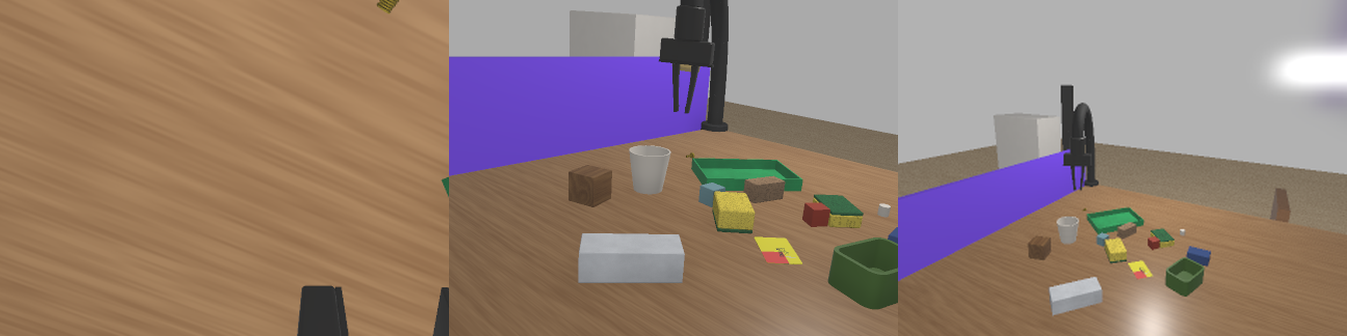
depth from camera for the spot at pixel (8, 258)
approximately 0.286 metres
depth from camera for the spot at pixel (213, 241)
approximately 0.271 metres
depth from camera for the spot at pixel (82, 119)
approximately 0.244 metres
